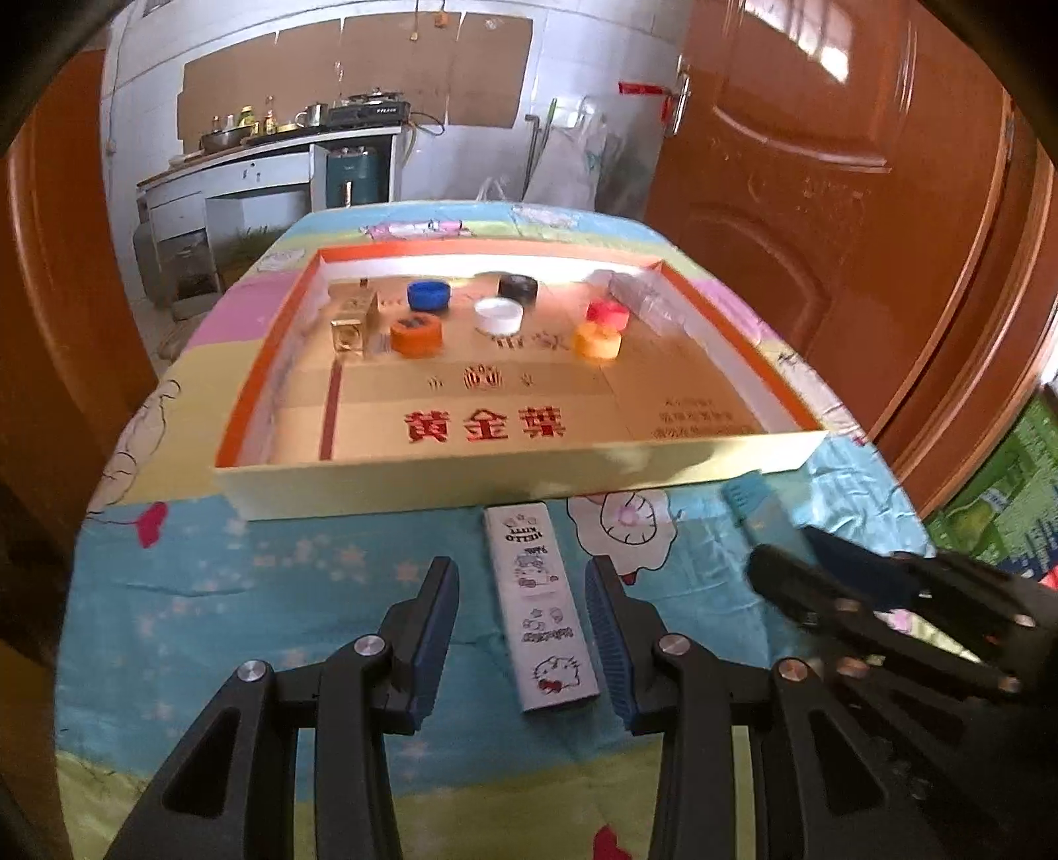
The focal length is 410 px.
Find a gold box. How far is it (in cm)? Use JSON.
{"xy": [349, 331], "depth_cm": 20.5}
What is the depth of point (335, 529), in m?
0.146
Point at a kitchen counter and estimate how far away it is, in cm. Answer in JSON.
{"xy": [278, 159], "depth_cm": 98.3}
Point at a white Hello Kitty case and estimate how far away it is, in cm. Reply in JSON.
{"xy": [543, 609], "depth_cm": 13.0}
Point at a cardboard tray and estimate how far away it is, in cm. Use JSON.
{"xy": [529, 477], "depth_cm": 15.5}
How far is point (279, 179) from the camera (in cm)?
105.9
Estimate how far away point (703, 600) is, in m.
0.148
